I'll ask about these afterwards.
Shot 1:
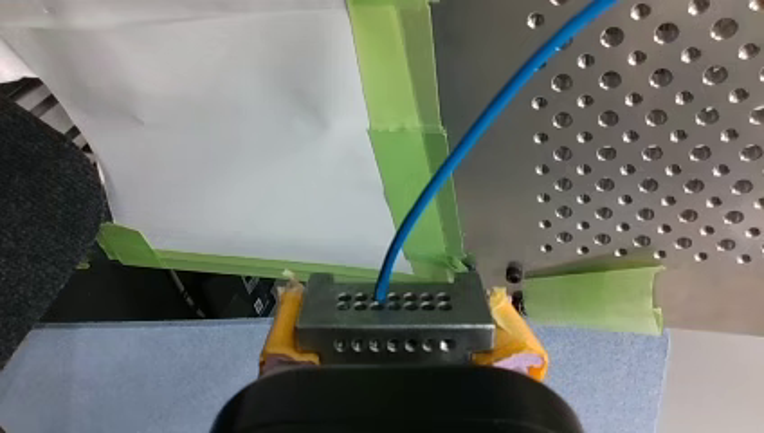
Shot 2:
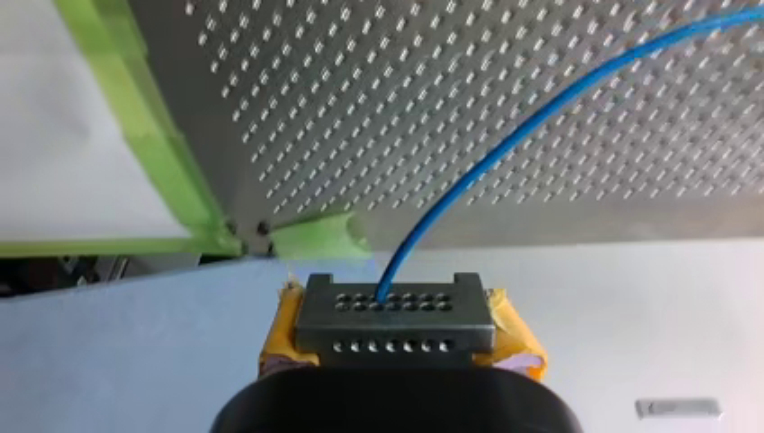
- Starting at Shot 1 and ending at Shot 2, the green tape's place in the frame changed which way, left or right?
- Left.
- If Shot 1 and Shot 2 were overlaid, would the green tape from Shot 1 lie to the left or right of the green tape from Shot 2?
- Right.
